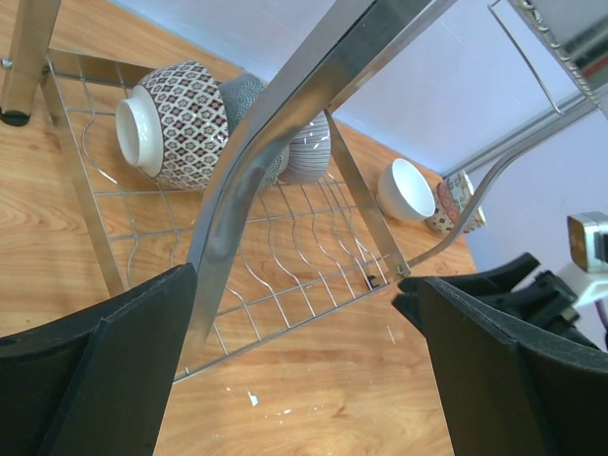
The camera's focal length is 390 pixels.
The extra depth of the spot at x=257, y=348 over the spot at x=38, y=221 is 8.1 centimetres.
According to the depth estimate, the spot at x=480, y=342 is 9.6 centimetres from the camera.
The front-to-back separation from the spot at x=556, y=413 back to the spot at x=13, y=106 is 26.3 centimetres.
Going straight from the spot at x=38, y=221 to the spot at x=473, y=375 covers 34.5 centimetres.
